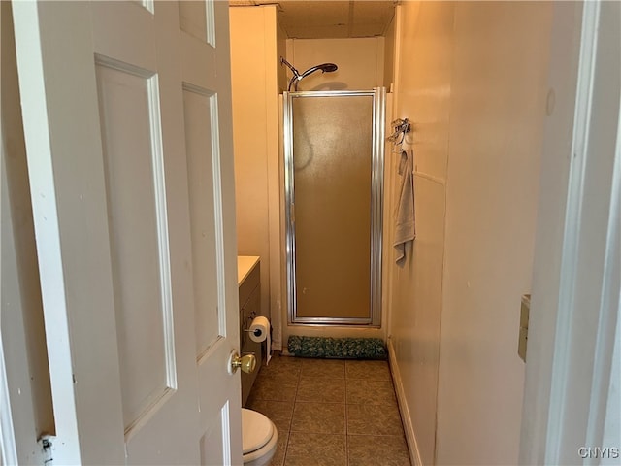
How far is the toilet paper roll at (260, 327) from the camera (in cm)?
203.3
